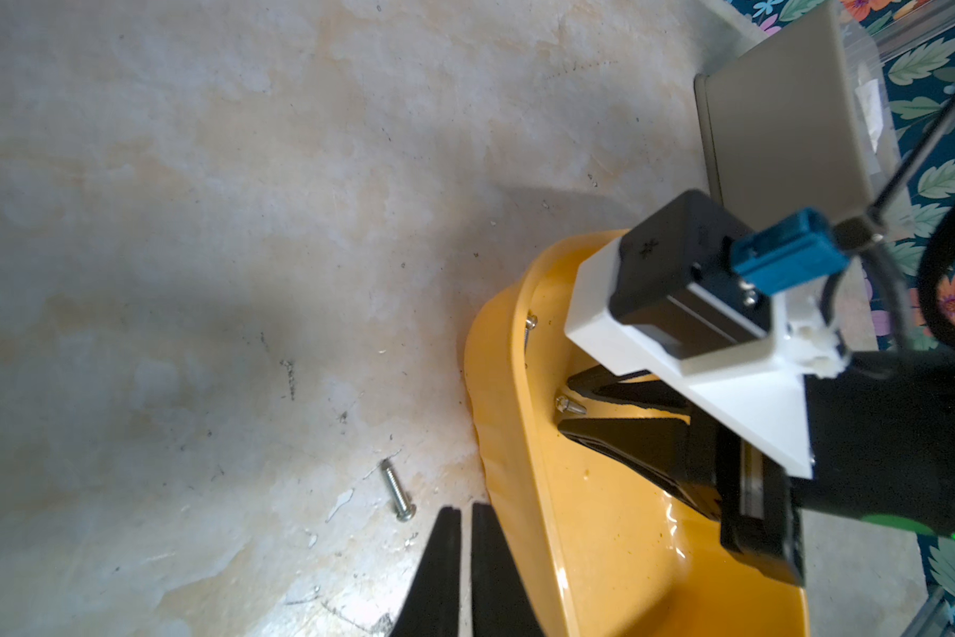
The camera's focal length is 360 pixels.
* **the tiny silvery metal screw at (x=402, y=502) offset from the jaw tips along pointing direction (millimeters):** 46
* **left/right shift for the tiny silvery metal screw at (x=402, y=502) (millimeters):** left by 34
